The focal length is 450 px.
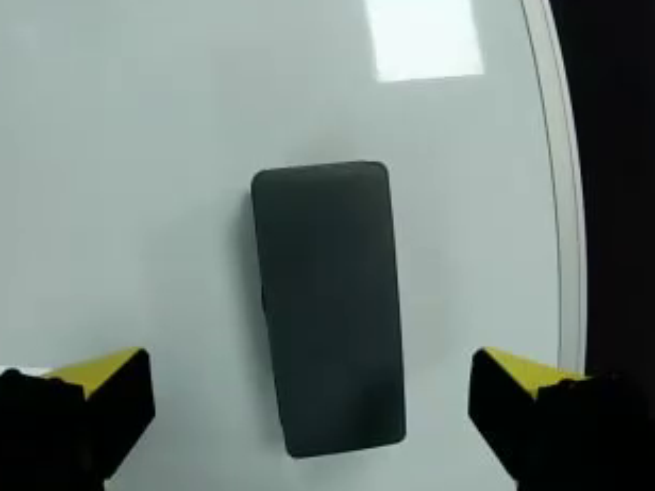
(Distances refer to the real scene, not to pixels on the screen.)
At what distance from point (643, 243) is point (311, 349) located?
0.193 metres

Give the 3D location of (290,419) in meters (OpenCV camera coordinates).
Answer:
(-0.013, 0.063, 0.153)

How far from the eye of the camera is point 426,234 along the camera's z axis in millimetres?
194

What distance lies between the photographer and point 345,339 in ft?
0.501

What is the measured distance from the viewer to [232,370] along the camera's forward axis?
194 millimetres

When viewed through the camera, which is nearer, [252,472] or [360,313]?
[360,313]

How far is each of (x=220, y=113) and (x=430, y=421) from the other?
0.174 m

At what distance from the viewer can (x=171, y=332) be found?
0.623ft

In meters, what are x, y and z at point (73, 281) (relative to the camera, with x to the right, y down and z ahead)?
(-0.117, 0.020, 0.184)

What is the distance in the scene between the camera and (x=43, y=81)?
0.173 metres

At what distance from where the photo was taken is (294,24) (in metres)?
0.180

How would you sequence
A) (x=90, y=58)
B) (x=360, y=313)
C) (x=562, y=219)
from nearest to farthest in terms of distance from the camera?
(x=360, y=313), (x=90, y=58), (x=562, y=219)

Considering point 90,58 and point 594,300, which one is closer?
point 90,58

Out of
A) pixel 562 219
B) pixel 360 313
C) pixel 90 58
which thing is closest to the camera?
pixel 360 313

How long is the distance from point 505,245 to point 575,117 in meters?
0.076

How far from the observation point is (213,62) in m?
0.179

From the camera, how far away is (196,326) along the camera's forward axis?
0.190 m

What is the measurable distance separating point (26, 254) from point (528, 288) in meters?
0.242

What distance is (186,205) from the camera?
0.185 m

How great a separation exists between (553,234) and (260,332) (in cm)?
14.5

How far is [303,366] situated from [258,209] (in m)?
0.056

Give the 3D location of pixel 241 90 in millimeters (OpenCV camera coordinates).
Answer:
(-37, -66, 181)

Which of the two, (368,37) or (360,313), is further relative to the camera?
(368,37)
